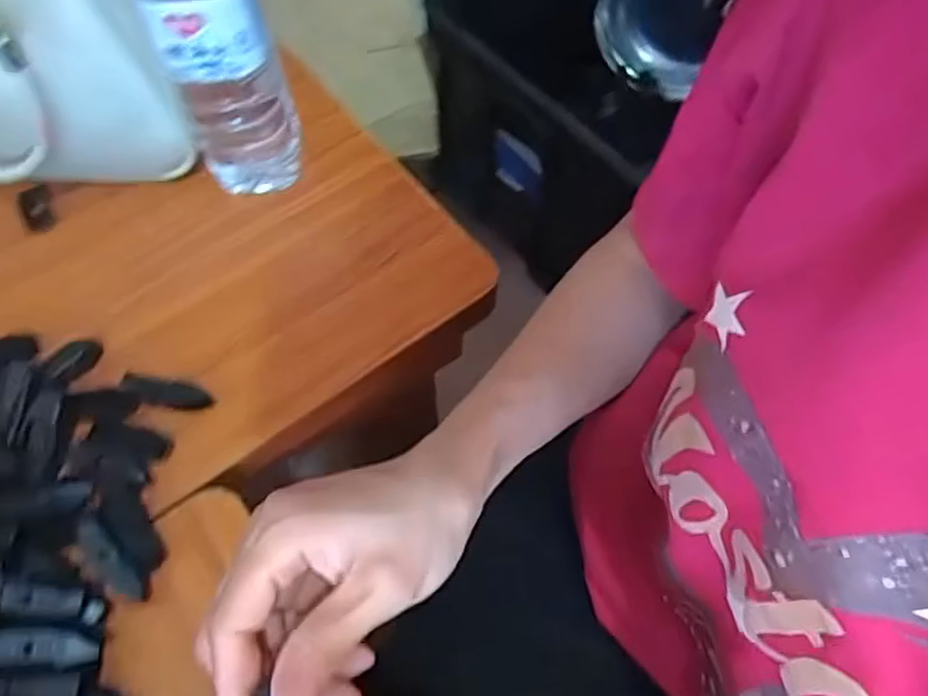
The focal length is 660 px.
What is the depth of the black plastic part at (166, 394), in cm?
38.1
